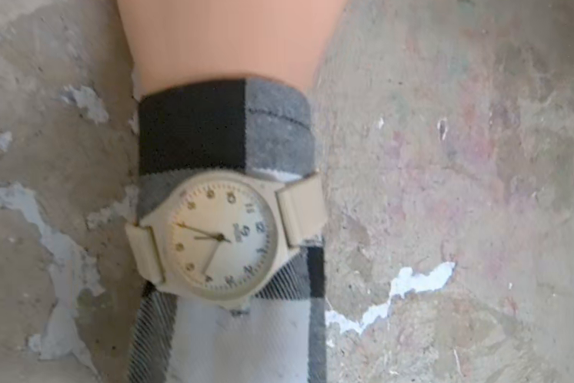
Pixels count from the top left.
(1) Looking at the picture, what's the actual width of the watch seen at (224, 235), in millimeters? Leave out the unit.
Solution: 42
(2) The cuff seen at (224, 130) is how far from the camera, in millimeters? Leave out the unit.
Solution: 138
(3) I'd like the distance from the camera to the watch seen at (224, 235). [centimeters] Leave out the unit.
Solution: 13.2
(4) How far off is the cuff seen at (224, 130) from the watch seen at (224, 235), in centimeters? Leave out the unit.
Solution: 2.7
